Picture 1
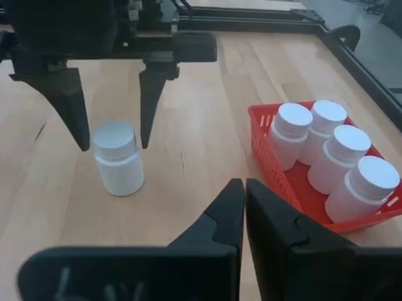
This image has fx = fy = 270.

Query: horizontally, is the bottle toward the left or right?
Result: left
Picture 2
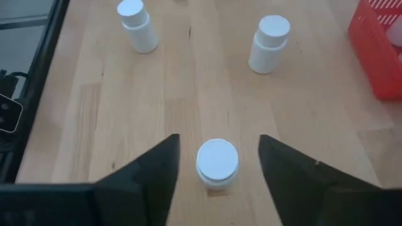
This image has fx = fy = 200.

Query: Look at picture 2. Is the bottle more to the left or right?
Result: right
